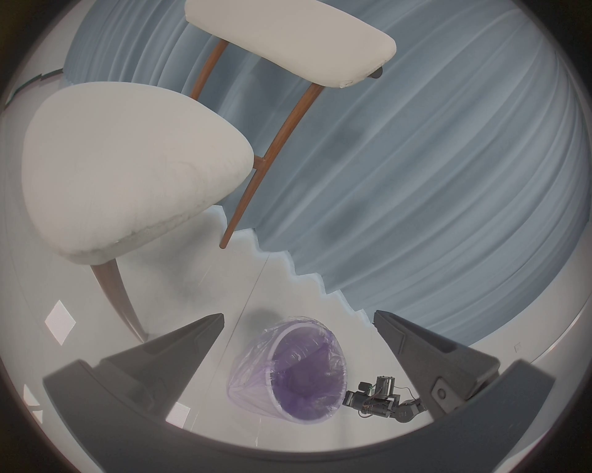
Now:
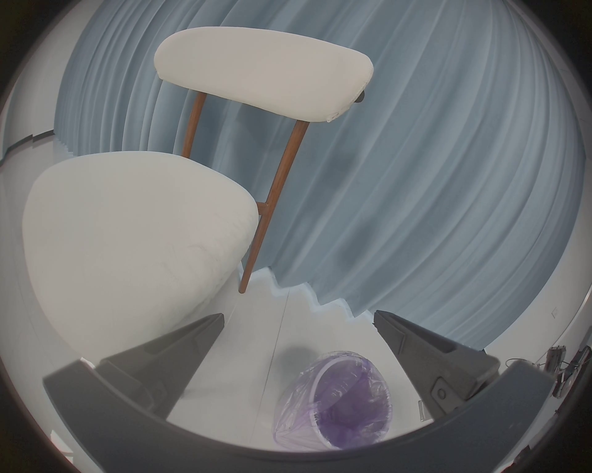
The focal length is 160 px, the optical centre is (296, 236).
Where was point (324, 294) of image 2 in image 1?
[302, 265]
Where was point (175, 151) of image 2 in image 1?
[183, 92]
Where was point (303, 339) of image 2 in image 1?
[273, 304]
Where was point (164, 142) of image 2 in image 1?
[173, 85]
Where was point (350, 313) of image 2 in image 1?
[323, 289]
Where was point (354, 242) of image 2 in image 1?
[341, 219]
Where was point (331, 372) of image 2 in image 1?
[294, 335]
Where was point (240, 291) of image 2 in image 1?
[221, 246]
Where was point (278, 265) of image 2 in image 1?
[263, 228]
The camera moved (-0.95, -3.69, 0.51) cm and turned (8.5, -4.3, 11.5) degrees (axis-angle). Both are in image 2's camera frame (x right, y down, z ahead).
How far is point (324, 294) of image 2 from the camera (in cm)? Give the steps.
In image 1: (302, 265)
Lens distortion: small
With the camera's turn undone = (302, 265) rotated by (-8.5, 4.3, -11.5) degrees = (323, 287)
Shift in y = 287 − 294 = -7 px, too small to triangulate
Estimated depth ≈ 67.7 cm
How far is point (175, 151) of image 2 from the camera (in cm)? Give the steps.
In image 1: (183, 92)
Lens distortion: too large to triangulate
Estimated depth ≈ 41.6 cm
